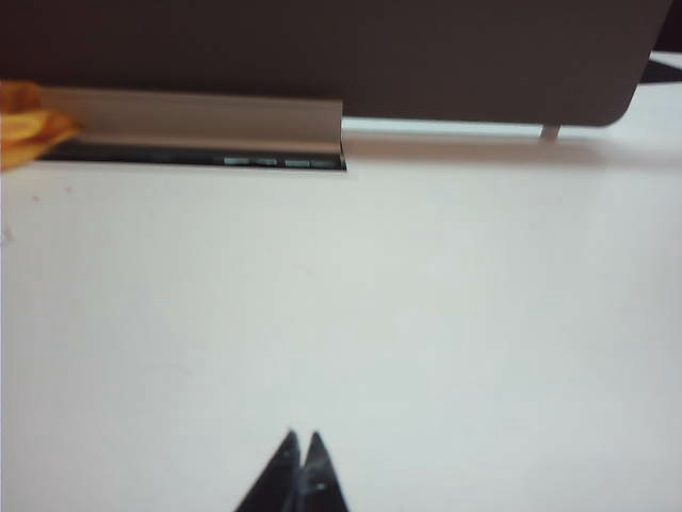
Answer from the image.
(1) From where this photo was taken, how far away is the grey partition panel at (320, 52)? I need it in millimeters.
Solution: 614
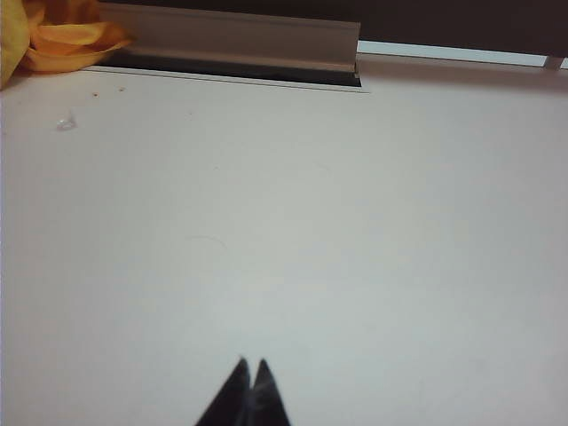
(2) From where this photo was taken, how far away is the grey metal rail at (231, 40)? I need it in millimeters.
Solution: 587
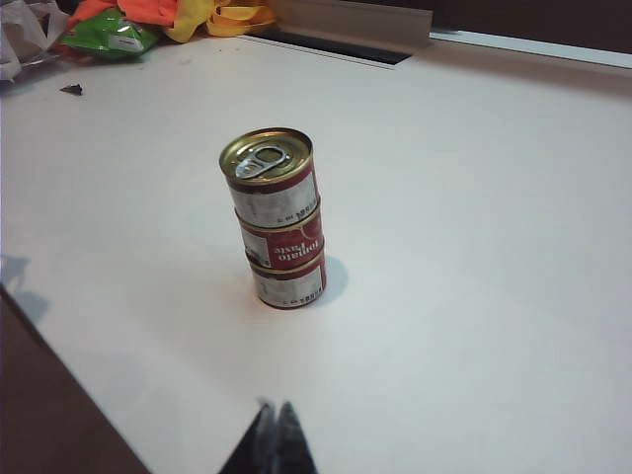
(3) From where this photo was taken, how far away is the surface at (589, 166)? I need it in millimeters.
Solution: 421
